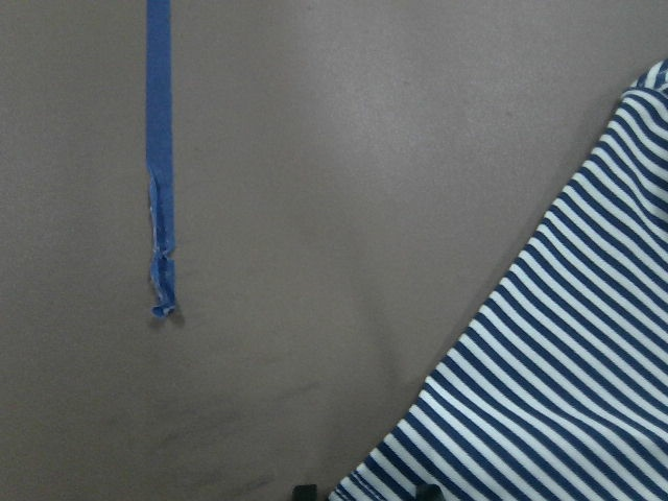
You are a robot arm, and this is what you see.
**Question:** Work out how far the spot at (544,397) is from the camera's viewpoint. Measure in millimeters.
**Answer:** 162 mm

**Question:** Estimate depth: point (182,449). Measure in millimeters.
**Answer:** 157 mm

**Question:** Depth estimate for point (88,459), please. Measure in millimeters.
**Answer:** 155 mm

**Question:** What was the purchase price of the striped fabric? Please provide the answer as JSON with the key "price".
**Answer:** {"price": "cannot be determined from the photo"}

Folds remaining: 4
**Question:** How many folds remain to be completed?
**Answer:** There are 4 folds remaining.

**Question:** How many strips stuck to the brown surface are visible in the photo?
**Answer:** There is one strip visible on the surface.

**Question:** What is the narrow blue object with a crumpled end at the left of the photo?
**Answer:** It appears to be a strip of blue adhesive tape.

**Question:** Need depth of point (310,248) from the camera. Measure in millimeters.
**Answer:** 176 mm

